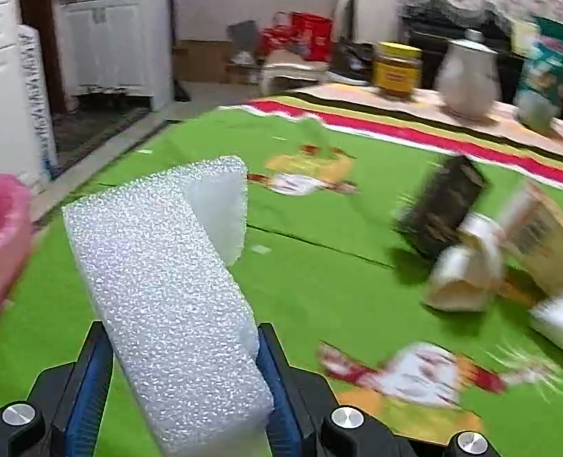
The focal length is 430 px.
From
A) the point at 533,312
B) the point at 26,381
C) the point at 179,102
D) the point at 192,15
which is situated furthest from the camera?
the point at 192,15

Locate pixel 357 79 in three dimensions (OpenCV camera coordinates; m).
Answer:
(0.481, -0.871, 2.415)

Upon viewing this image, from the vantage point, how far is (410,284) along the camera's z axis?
0.327 meters

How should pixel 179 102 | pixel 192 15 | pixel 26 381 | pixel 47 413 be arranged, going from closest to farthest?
pixel 47 413, pixel 26 381, pixel 179 102, pixel 192 15

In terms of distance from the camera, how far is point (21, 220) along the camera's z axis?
11.62 inches

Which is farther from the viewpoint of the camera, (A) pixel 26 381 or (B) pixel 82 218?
(A) pixel 26 381

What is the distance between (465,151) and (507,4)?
6.931ft

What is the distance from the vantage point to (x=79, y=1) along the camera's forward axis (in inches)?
107.98

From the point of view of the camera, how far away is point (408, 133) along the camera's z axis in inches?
25.31

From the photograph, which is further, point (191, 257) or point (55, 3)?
point (55, 3)

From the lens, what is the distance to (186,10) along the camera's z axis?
381.1 cm

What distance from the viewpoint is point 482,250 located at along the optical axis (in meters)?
0.289

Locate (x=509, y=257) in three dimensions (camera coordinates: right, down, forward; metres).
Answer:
(0.212, 0.025, 0.351)

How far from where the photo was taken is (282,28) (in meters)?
3.405

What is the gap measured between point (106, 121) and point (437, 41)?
233.1 cm

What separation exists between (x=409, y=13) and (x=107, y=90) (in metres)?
2.370

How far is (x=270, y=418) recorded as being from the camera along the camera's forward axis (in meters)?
0.091

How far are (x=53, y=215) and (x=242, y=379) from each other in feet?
6.542

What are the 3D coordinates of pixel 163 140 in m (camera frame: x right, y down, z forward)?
(-0.151, -0.117, 0.536)

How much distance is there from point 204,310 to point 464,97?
776 mm

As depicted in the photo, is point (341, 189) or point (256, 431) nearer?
point (256, 431)

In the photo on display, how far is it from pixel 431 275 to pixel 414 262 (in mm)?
20

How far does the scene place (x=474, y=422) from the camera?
0.707ft
